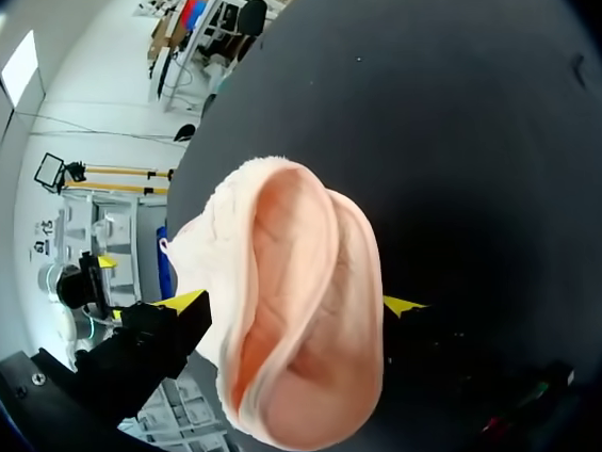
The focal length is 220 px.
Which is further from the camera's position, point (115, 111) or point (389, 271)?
point (115, 111)

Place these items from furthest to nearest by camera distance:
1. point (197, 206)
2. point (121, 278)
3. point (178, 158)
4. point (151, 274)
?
point (178, 158) → point (151, 274) → point (121, 278) → point (197, 206)

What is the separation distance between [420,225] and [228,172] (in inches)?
8.11

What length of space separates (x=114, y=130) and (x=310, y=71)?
265.5cm

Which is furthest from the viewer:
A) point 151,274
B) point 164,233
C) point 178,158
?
point 178,158

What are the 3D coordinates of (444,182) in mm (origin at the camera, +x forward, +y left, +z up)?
(73, -56, 16)

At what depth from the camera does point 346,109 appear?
108 mm

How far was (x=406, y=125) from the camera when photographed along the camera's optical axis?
0.083 meters

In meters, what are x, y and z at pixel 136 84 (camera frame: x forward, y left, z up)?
(1.774, 1.990, 1.710)

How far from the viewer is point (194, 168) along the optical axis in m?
0.368

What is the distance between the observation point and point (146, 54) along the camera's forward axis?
71.18 inches

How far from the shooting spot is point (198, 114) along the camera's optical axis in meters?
2.294

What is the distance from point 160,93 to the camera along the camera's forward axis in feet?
5.426

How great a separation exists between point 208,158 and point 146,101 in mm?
2654

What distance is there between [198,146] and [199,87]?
266.9 centimetres

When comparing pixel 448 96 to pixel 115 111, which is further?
pixel 115 111

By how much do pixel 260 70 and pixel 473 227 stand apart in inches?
8.66

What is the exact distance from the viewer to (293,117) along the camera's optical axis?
0.472 feet

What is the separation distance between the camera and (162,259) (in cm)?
163.9

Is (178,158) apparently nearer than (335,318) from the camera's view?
No

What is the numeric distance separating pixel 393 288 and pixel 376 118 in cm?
7.9

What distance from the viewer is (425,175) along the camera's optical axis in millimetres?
79

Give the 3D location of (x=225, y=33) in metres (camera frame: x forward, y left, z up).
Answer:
(1.932, 0.929, 2.421)
